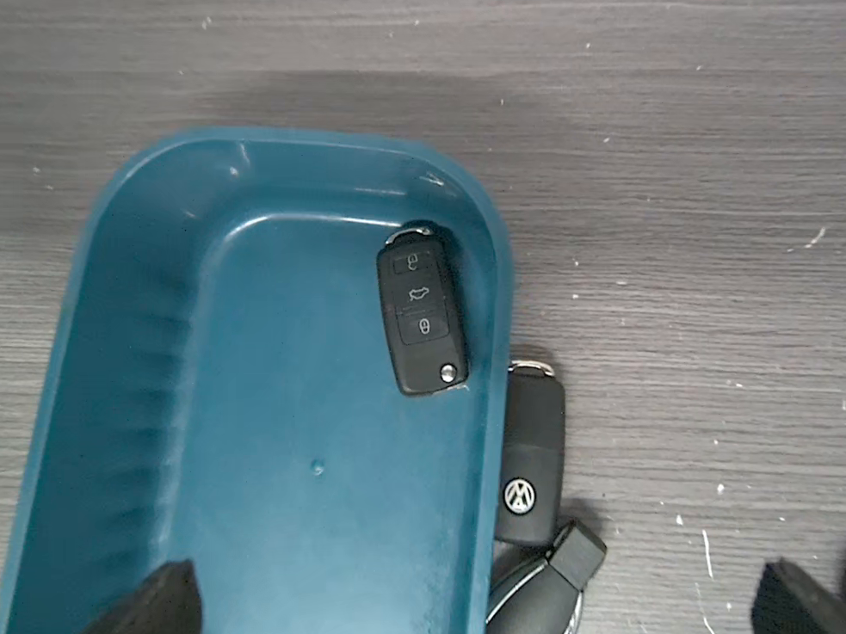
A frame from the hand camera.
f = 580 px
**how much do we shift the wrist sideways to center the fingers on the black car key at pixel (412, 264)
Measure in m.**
0.038m to the left.

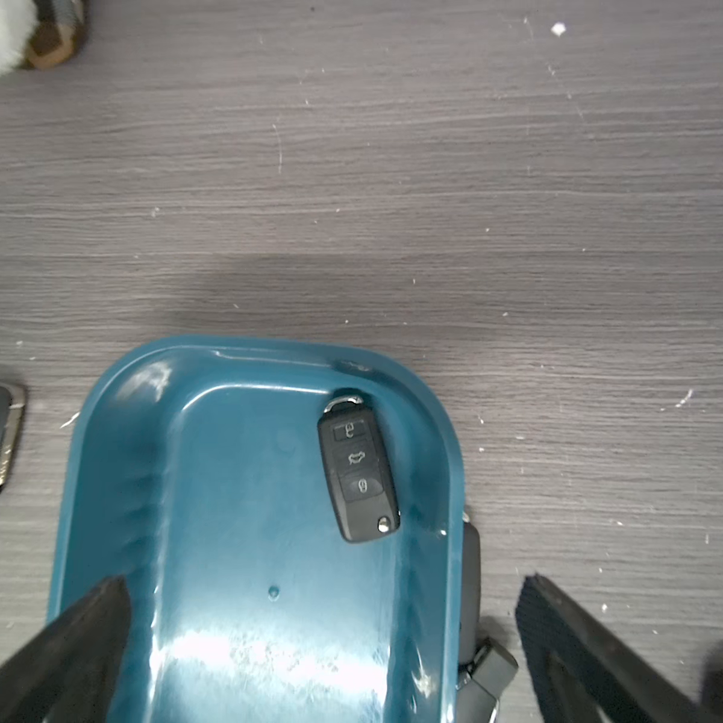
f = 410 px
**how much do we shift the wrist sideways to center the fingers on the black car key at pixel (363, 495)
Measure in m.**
0.012m to the right.

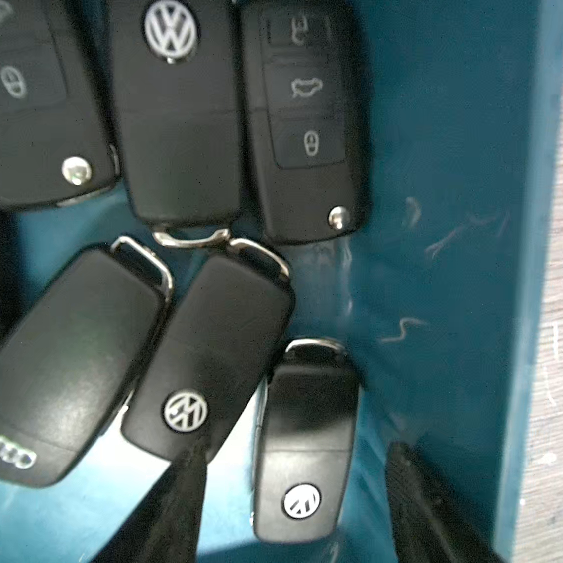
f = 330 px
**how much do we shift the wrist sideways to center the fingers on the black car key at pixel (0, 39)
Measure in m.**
0.068m to the left.

